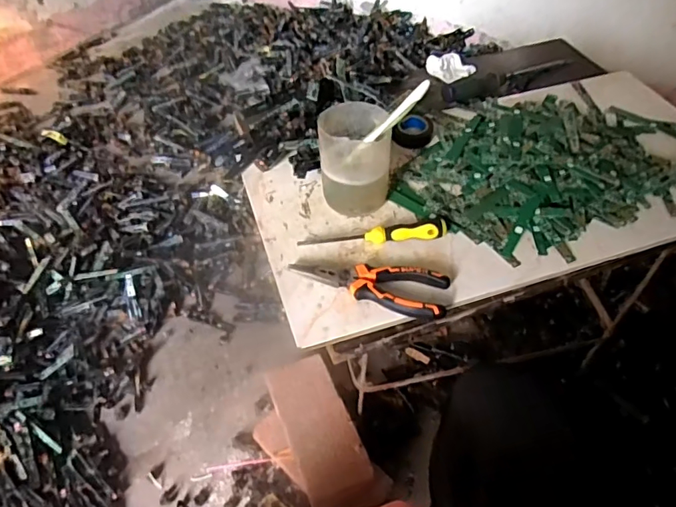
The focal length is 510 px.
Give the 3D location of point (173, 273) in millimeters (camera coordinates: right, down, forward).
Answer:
(-328, 40, 1023)

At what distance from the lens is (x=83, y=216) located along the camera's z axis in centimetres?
109.7

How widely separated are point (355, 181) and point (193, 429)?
1.814ft

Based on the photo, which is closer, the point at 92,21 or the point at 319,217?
the point at 319,217

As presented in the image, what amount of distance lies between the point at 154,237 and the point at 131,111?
468 millimetres

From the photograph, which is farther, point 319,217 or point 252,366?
point 252,366

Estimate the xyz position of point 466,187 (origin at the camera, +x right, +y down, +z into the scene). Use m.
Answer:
(0.143, -0.074, 0.571)

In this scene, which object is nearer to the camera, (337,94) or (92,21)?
(337,94)

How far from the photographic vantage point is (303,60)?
4.745ft

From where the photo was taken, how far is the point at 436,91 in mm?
716

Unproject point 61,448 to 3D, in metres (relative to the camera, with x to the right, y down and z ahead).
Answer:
(-0.432, 0.305, 0.802)

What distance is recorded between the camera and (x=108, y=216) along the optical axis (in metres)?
1.103

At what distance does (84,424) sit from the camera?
0.843 meters

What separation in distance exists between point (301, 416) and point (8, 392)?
496mm

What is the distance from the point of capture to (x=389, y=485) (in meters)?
0.761

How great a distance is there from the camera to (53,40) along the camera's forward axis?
1437 millimetres

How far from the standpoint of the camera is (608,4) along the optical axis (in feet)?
3.830

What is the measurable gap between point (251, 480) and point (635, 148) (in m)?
0.709

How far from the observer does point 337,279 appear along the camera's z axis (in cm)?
50.4

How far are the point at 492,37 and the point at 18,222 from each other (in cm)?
122.1

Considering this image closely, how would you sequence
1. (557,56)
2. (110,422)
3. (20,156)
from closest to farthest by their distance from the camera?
1. (557,56)
2. (110,422)
3. (20,156)

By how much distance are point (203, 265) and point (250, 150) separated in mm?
478

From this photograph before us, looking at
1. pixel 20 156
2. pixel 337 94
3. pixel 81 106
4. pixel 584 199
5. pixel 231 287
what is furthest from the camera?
pixel 81 106
